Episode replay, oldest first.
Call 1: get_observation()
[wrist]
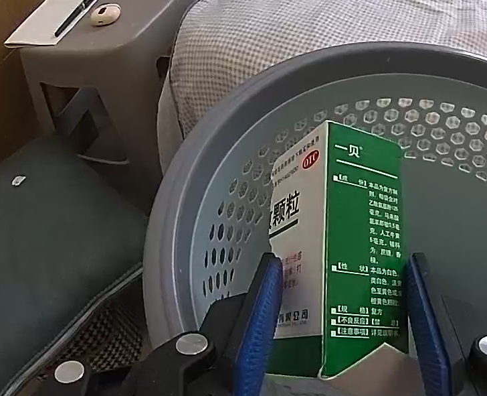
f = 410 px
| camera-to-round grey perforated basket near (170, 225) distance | 15.8 centimeters. |
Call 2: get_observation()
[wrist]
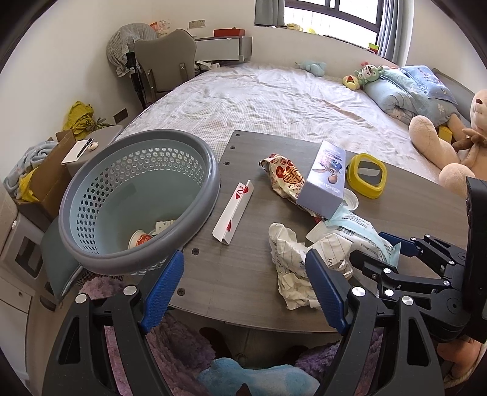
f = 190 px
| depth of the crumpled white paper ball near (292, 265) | 15.9 centimeters. |
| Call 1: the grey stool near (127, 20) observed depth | 61.7 centimeters. |
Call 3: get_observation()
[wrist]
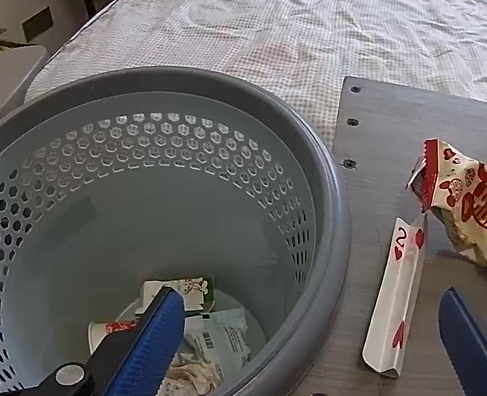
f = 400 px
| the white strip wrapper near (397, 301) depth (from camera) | 16.8 centimeters. |
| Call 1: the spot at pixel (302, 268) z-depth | 11.5 centimeters. |
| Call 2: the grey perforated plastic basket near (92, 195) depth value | 26.3 centimeters. |
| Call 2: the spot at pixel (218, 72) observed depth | 101.7 centimeters. |
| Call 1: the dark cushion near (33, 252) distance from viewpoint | 52.7 centimeters. |
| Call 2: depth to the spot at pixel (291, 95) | 75.2 centimeters. |
